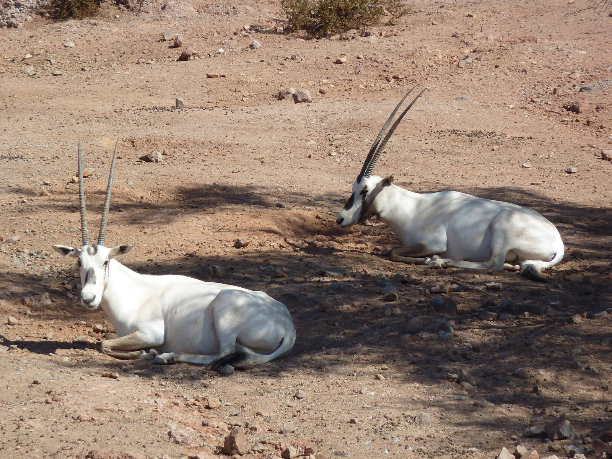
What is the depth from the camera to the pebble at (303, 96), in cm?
3647.5
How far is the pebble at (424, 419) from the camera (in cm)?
2620.8
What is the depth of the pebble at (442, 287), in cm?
3091.2
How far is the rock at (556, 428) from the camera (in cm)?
2588.2
